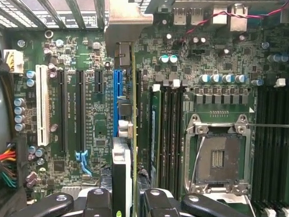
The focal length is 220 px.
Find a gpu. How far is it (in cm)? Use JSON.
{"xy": [123, 177], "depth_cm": 12.5}
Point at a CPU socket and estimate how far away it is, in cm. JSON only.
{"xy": [218, 160], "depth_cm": 25.3}
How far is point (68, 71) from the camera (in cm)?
24.2
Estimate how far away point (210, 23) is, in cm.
21.8
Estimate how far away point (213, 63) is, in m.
0.244
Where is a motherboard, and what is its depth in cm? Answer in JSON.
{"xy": [85, 133], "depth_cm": 24.7}
